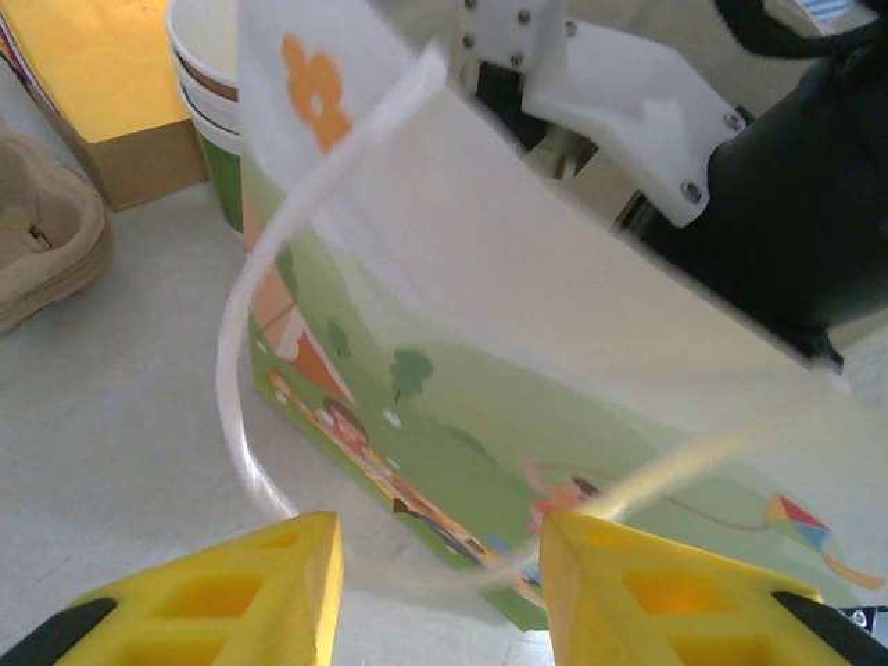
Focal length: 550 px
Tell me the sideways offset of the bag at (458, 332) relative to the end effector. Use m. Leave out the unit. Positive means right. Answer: 0.005
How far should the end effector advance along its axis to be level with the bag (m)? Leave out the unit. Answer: 0.061
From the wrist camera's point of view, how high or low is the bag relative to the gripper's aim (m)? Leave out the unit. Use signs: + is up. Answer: 0.010
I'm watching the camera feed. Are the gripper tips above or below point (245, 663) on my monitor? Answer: above
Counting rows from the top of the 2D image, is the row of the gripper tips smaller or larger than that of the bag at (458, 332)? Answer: larger
